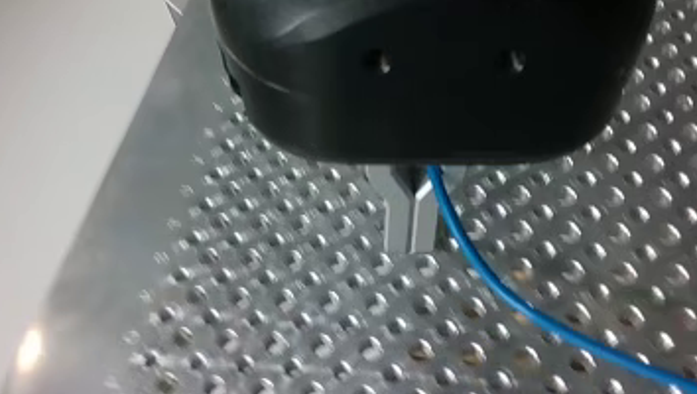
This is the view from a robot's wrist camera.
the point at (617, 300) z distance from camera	0.235 m
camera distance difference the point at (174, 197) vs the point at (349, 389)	0.073 m
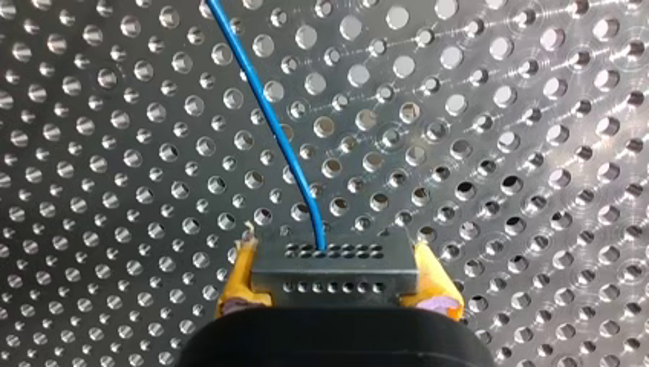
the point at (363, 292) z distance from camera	0.114 m
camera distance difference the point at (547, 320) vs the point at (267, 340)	0.152 m
